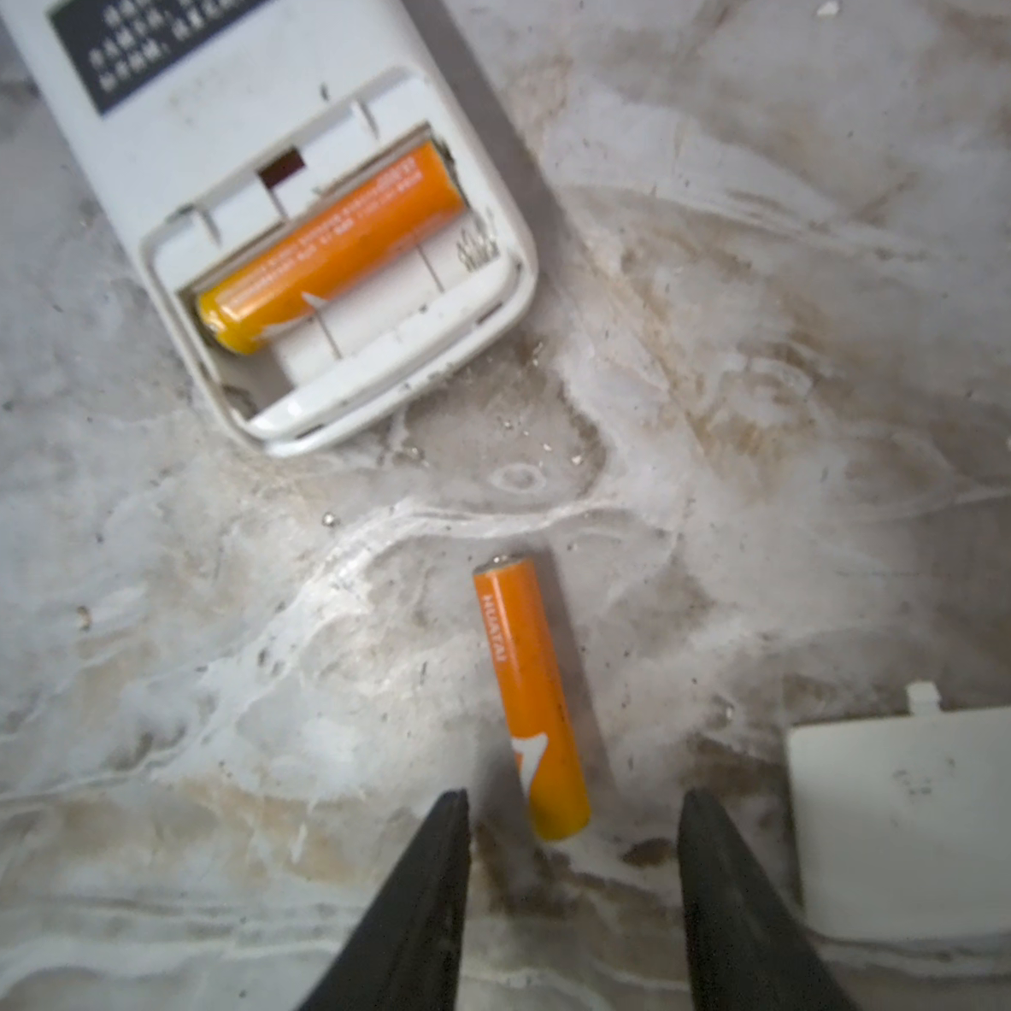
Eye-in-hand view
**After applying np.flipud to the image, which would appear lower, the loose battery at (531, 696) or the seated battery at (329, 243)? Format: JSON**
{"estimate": "the seated battery"}

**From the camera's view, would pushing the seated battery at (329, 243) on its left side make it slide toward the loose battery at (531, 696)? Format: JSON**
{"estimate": "yes"}

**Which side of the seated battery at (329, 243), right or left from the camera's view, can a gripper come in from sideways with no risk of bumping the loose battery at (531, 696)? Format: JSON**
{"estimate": "left"}

